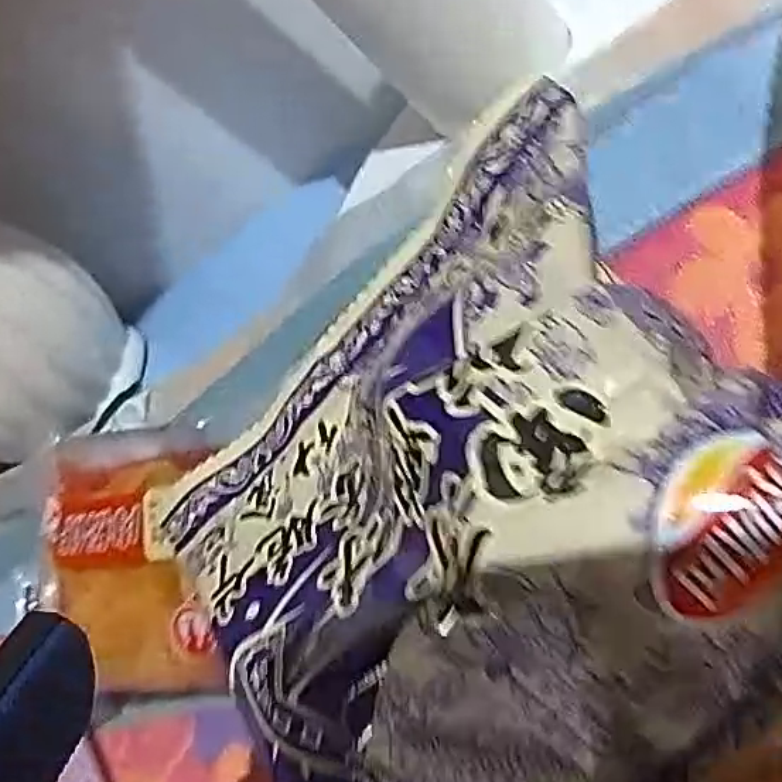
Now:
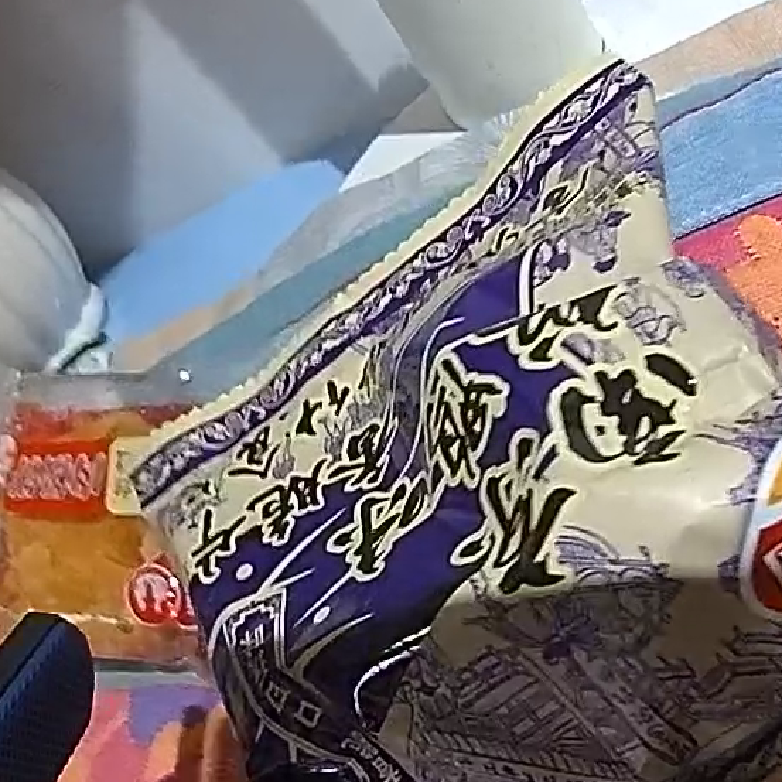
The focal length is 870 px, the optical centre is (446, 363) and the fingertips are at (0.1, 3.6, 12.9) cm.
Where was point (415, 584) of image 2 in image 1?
[379, 617]
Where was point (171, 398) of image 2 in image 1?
[193, 444]
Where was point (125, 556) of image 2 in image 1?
[168, 596]
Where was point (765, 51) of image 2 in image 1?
[712, 27]
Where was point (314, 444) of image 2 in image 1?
[309, 484]
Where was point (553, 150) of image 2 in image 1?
[493, 177]
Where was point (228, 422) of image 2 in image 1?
[240, 466]
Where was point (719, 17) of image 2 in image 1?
out of view
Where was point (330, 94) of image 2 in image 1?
[325, 113]
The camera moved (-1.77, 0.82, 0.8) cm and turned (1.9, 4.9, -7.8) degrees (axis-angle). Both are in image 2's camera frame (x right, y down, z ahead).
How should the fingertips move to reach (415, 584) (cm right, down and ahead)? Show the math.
In image 1: (379, 617)
Lens distortion: small
With the camera's turn undone = (379, 617) rotated by (-1.9, -4.9, 7.8) degrees = (266, 635)
Parallax in x = 266 - 415 = -149 px
Pixels from centre = 266 - 446 = -180 px
Depth = (focal length * move right - pixels from centre * move ahead) / parallax = (870 * (-1.77) - (-180) * 0.8) / (-149) = (-1539.9 - (-144)) / (-149) = -1395.9 / (-149) = 9.4 cm
Right of the camera = (x - centre x) * depth / focal length = (415 - 446) * 9.4 / 870 = -0.3 cm
Down from the camera = (y - centre y) * depth / focal length = (584 - 363) * 9.4 / 870 = 2.4 cm
Offset = (right, down, depth) - fingertips = (-0.3, 2.4, 9.4) - (0.1, 3.6, 12.9) = (-0.4, -1.2, -3.5) cm
Is that point where the fingertips would close? no
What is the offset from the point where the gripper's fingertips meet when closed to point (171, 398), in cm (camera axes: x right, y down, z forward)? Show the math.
In image 1: (193, 444)
Lens distortion: small
With the camera's turn undone = (193, 444) rotated by (-1.9, -4.9, 7.8) degrees = (98, 435)
Parallax in x = 98 - 171 = -73 px
Pixels from centre = 98 - 446 = -348 px
Depth = (focal length * move right - pixels from centre * move ahead) / parallax = (870 * (-1.77) - (-348) * 0.8) / (-73) = (-1539.9 - (-278.4)) / (-73) = -1261.5 / (-73) = 17.3 cm
Right of the camera ~ -5.7 cm
Down from the camera ~ 0.7 cm
Offset = (right, down, depth) - fingertips = (-5.7, 0.7, 17.3) - (0.1, 3.6, 12.9) = (-5.8, -2.9, 4.4) cm
Is that point where the fingertips would close? no
